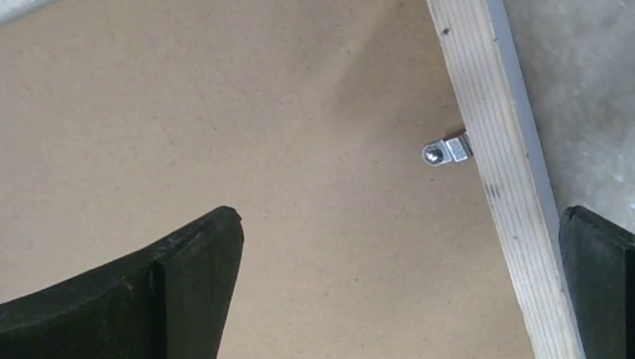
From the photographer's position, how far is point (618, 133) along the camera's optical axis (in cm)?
14.9

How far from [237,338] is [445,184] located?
0.137 m

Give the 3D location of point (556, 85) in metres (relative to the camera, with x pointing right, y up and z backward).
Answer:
(0.070, 0.028, -0.151)

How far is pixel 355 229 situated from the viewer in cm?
20.7

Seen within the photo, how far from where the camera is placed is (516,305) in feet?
0.628

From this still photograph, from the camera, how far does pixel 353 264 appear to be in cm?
21.5

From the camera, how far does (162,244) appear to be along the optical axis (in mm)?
120

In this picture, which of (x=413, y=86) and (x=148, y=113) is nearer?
(x=413, y=86)

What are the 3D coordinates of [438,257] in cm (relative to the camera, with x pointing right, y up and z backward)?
(4.5, -2.9, -19.6)

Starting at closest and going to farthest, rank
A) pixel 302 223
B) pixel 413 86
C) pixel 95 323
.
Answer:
pixel 95 323 < pixel 413 86 < pixel 302 223

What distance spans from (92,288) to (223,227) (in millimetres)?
47

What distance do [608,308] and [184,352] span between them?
89mm

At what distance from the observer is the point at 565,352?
17.4 cm

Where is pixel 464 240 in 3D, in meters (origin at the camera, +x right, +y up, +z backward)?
(0.052, -0.022, -0.189)

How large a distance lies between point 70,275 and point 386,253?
0.581 ft

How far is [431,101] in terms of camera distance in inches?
6.72

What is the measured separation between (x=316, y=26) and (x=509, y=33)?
6.2 centimetres

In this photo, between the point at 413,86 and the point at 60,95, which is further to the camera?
the point at 60,95

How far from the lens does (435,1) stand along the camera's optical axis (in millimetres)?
147

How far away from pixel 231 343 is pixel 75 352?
195 mm

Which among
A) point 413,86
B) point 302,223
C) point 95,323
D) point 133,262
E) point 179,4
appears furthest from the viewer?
point 302,223

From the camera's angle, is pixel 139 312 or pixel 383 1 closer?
pixel 139 312

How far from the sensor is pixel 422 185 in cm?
18.6
